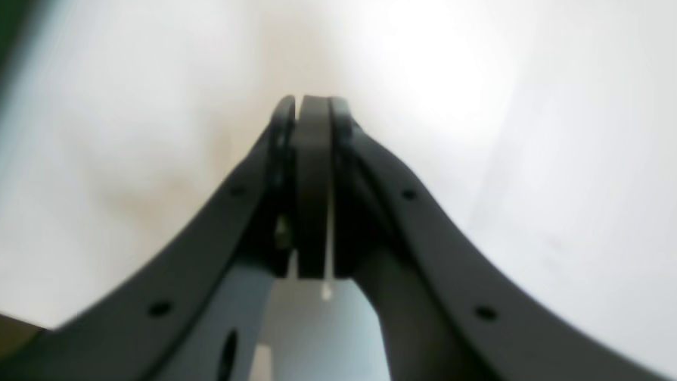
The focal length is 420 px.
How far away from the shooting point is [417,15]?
17.0 cm

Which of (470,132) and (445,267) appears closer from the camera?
(445,267)

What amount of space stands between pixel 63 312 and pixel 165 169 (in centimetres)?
10.3

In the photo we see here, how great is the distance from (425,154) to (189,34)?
0.392 feet

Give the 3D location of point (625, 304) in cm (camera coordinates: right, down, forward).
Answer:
(12.4, 4.9, 18.8)

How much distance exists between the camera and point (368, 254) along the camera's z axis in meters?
0.09

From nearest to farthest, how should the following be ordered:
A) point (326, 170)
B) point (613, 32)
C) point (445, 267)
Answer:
point (445, 267)
point (326, 170)
point (613, 32)

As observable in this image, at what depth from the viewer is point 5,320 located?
0.23 m

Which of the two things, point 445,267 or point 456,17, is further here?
point 456,17

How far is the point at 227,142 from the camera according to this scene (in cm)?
19.1

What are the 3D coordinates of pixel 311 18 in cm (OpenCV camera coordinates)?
(-1.2, -7.5, 17.5)

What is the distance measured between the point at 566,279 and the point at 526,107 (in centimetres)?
7.8

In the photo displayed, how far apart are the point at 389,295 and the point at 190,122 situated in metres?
0.14

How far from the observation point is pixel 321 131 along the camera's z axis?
100mm

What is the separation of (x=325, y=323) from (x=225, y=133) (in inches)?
4.07

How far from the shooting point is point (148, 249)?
20.8cm

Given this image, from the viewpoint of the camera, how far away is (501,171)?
181mm

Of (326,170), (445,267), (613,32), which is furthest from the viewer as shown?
(613,32)

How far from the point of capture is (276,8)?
0.18m

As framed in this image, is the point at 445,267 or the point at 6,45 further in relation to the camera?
the point at 6,45

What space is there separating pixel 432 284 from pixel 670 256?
172 millimetres

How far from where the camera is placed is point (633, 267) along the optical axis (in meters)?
0.18

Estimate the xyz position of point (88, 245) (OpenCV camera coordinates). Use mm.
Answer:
(-130, 28, 211)
